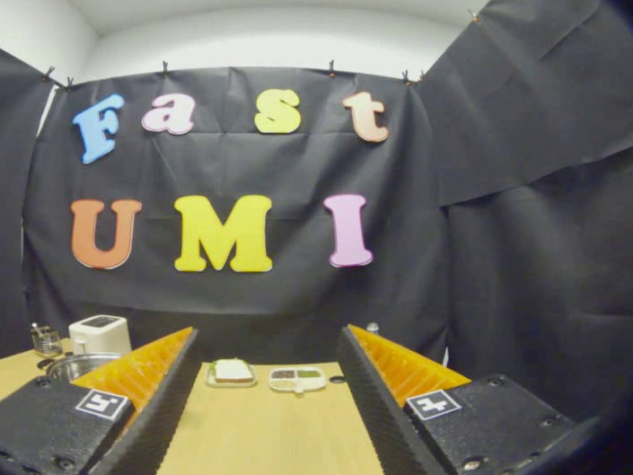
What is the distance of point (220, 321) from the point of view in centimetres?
97.5

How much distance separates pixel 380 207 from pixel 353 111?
51.9 centimetres

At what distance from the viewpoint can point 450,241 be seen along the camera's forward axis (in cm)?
111.4

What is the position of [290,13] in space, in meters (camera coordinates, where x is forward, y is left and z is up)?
(1.754, 0.109, 2.157)

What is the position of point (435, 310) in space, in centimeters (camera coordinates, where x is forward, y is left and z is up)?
(110.3, -50.1, -34.3)

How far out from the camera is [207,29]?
5.198 ft

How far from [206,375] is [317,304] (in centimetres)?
49.3

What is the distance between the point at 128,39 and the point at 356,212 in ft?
7.914

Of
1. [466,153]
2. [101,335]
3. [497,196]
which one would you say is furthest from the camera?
[466,153]

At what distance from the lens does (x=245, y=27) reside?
64.55 inches

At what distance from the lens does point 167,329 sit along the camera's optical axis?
92.2 cm

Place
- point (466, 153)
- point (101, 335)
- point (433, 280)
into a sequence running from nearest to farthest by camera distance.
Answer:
point (101, 335) → point (466, 153) → point (433, 280)

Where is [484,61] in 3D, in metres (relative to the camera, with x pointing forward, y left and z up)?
(0.744, -0.673, 0.704)

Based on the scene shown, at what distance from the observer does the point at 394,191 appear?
1.178 metres

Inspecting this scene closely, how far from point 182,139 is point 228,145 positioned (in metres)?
0.201

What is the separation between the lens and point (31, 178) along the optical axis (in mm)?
793

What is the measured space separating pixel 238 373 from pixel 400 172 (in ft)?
3.468

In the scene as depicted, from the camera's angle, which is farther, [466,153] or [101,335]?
[466,153]

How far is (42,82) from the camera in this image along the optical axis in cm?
71.9

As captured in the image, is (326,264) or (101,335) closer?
(101,335)

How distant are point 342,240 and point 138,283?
79.5 cm

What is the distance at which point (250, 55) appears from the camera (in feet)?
5.236
